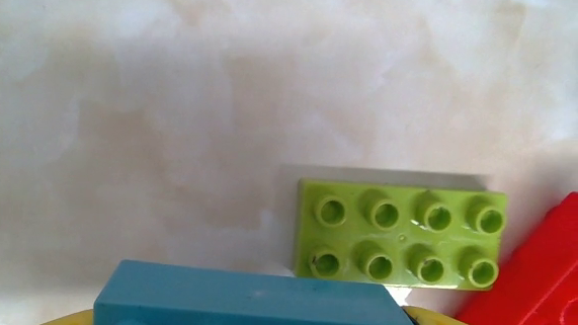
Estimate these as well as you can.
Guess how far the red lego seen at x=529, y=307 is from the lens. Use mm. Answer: About 113 mm from the camera.
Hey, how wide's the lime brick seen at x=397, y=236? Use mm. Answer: Roughly 29 mm.
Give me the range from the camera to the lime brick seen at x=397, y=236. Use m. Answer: 0.12 m from the camera.
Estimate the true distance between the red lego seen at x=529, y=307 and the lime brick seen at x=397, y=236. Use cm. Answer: ~4 cm
